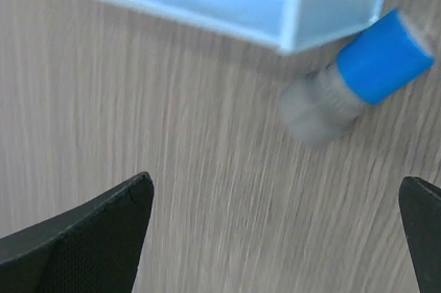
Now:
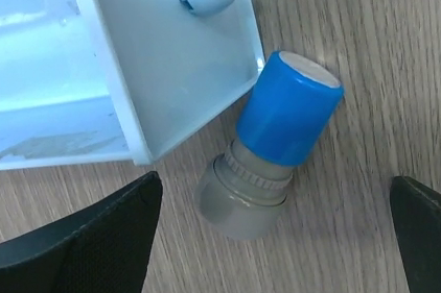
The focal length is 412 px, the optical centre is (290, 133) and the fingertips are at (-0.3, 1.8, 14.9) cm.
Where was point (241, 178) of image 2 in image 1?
[325, 97]
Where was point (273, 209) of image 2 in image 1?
[336, 128]
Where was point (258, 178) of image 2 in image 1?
[338, 101]
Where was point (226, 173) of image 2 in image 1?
[315, 88]
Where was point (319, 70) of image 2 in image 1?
[421, 38]
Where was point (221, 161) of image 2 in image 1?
[313, 77]
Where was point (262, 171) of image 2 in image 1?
[345, 98]
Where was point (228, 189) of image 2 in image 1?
[311, 101]
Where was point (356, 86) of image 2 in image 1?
out of view
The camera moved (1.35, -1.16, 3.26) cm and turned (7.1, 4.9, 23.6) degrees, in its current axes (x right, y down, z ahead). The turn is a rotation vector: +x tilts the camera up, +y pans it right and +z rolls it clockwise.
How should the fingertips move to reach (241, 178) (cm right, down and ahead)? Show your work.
In image 1: (325, 97)
Lens distortion: small
With the camera's turn undone = (325, 97) rotated by (-7.1, -4.9, -23.6) degrees = (284, 143)
Parallax in x = 284 − 241 = 43 px
Pixels from centre = 284 − 290 = -6 px
Depth = (focal length × move right − pixels from centre × move ahead) ÷ parallax = (412 × 1.35 − (-6) × 3.26) ÷ 43 = (556.2 − (-19.56)) ÷ 43 = 575.76 ÷ 43 = 13.4 cm
Right of the camera = (x − centre x) × depth ÷ focal length = (241 − 290) × 13.4 ÷ 412 = -1.6 cm
Down from the camera = (y − centre y) × depth ÷ focal length = (178 − 133) × 13.4 ÷ 412 = 1.5 cm
From the fingertips = (right, down, depth) − fingertips = (-1.6, 1.5, 13.4) − (-0.3, 1.8, 14.9) = (-1.3, -0.3, -1.5) cm
Between the fingers? maybe
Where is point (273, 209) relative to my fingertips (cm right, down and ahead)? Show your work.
In image 1: (336, 128)
Lens distortion: small
With the camera's turn undone = (336, 128) rotated by (-7.1, -4.9, -23.6) degrees = (306, 167)
Parallax in y = 167 − 209 = -42 px
Pixels from centre = 167 − 133 = 34 px
Depth = (focal length × move down − pixels from centre × move ahead) ÷ parallax = (412 × (-1.16) − 34 × 3.26) ÷ (-42) = (-477.92 − 110.84) ÷ (-42) = -588.76 ÷ (-42) = 14.0 cm
Right of the camera = (x − centre x) × depth ÷ focal length = (273 − 290) × 14.0 ÷ 412 = -0.6 cm
Down from the camera = (y − centre y) × depth ÷ focal length = (209 − 133) × 14.0 ÷ 412 = 2.6 cm
From the fingertips = (right, down, depth) − fingertips = (-0.6, 2.6, 14.0) − (-0.3, 1.8, 14.9) = (-0.3, 0.8, -0.9) cm
Between the fingers? yes
